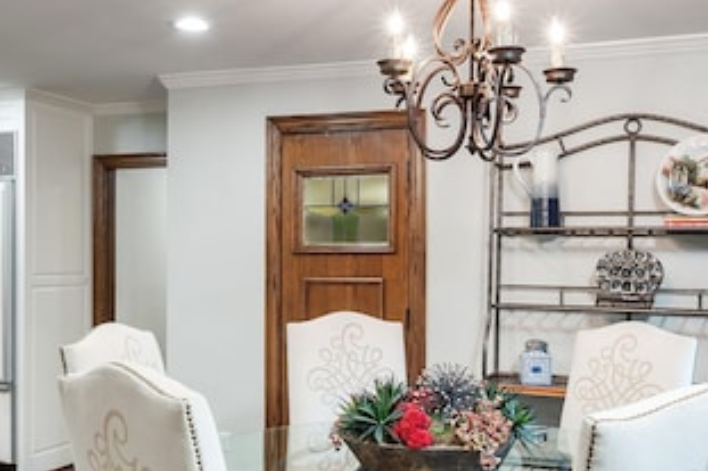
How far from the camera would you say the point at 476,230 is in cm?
433

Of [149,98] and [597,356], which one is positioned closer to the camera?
[597,356]

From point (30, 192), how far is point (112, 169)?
2.15 feet

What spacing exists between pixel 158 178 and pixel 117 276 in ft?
2.41

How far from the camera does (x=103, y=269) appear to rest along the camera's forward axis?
235 inches

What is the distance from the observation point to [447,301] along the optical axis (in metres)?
4.37

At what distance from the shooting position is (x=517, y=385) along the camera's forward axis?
3951 mm

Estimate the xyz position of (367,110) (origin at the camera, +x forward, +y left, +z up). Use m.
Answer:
(4.58, -0.08, 0.65)

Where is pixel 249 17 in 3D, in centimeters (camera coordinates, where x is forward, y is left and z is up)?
(378, 44, 92)

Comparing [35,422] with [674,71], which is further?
[35,422]

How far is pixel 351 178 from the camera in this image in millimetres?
4692

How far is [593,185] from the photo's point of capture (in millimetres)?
4112

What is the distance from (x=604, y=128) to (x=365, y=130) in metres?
1.25

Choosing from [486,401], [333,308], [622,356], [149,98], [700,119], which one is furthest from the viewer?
[149,98]

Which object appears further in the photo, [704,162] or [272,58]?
[272,58]

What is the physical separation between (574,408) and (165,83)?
2.99m

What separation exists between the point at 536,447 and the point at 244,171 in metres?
2.56

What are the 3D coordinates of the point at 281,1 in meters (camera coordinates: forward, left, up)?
(3.54, 0.29, 0.93)

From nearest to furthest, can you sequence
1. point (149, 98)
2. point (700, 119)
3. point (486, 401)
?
1. point (486, 401)
2. point (700, 119)
3. point (149, 98)

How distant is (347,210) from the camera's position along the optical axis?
468cm

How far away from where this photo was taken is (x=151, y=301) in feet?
19.7

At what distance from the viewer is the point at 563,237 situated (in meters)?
4.16

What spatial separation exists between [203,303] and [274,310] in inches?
17.5
